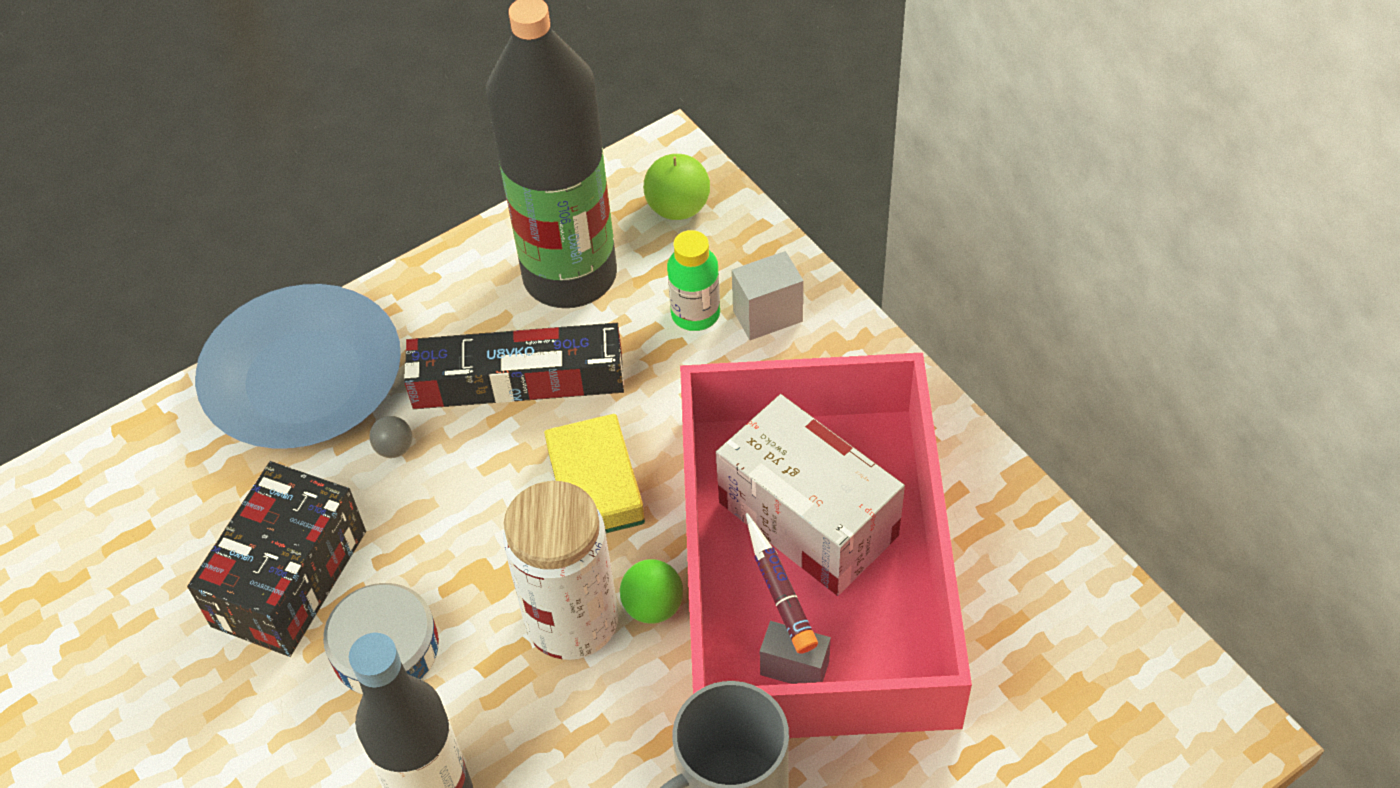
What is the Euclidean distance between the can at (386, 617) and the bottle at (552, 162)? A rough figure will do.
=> 39cm.
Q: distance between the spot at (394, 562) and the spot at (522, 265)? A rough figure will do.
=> 30cm.
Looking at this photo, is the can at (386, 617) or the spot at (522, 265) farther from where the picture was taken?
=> The spot at (522, 265).
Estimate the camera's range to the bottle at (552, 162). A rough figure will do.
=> 136cm.
